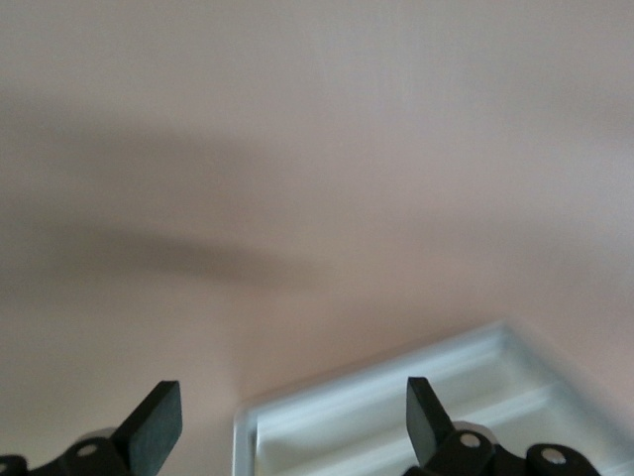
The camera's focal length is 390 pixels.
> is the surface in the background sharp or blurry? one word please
blurry
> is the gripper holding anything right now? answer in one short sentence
no, the gripper isn't holding anything.
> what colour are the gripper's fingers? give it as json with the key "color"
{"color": "black"}
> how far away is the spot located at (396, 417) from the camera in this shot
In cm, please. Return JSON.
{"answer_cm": 36.4}
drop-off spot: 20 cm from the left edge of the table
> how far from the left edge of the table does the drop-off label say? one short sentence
the label says 20 cm from the left edge of the table.
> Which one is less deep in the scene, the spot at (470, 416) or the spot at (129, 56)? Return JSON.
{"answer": "spot at (129, 56)"}
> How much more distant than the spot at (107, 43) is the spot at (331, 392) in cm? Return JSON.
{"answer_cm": 11.8}
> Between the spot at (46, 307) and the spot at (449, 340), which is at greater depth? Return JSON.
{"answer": "spot at (449, 340)"}
